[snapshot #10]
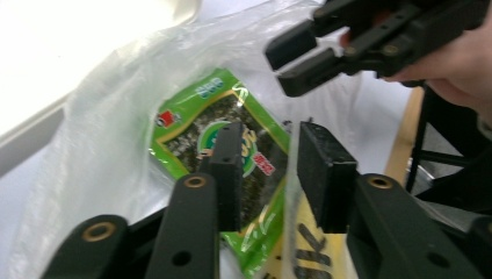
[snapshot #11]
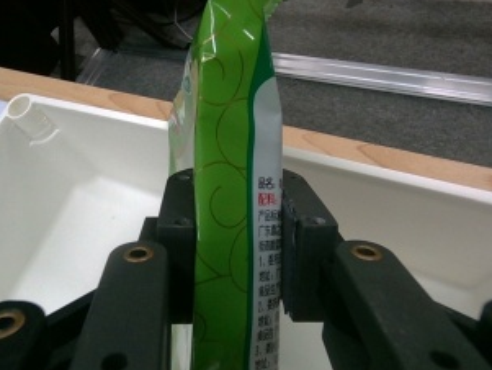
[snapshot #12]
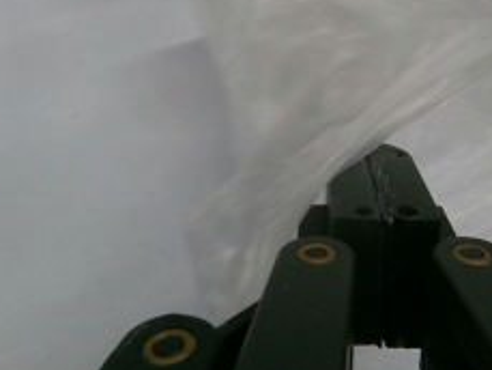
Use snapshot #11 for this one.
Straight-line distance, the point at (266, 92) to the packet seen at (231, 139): 0.013 m.
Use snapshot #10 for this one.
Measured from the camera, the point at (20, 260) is 0.147 m away.
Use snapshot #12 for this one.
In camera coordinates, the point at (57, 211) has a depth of 0.126 m.
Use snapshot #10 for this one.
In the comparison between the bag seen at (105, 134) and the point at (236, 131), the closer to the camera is the point at (236, 131).
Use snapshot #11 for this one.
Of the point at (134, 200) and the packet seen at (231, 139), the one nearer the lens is the packet seen at (231, 139).
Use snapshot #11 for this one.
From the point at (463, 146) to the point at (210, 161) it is 1.079 m.
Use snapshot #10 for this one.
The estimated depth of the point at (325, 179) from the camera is 0.080 m.
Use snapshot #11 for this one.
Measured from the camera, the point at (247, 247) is 0.080 m away.
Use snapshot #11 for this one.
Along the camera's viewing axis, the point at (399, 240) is 0.178 m out.
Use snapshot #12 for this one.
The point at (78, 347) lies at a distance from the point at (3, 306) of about 0.019 m.
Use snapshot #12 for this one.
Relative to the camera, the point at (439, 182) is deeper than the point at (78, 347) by 0.024 m.
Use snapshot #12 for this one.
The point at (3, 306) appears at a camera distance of 0.118 m.
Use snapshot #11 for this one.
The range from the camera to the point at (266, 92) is 0.080 m.
